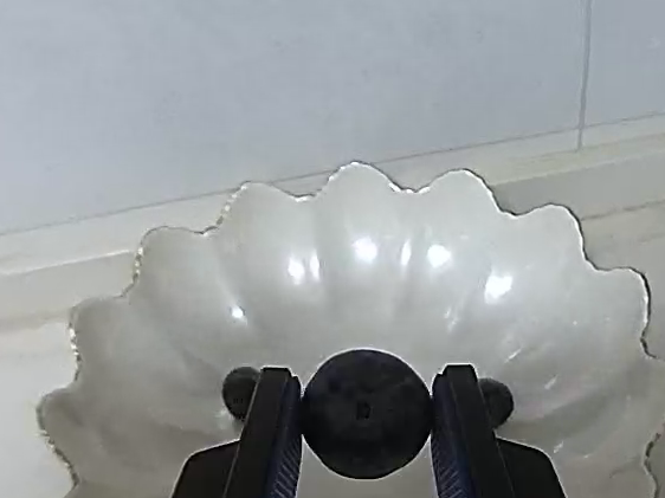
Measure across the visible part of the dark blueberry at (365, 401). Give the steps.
True size: about 2.3 cm
Edge pixels: (365, 349), (365, 479)
Size in the image = 479 - 349 = 130 px
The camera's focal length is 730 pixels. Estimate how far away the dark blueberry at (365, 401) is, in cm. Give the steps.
Distance from the camera = focal length * true size / size in the image = 730 * 2.3 / 130 = 12.9 cm
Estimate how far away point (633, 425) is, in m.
0.286
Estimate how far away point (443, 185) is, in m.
0.416
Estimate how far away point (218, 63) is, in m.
0.387
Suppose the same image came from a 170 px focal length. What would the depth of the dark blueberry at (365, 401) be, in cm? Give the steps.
Distance from the camera = focal length * true size / size in the image = 170 * 2.3 / 130 = 3.0 cm
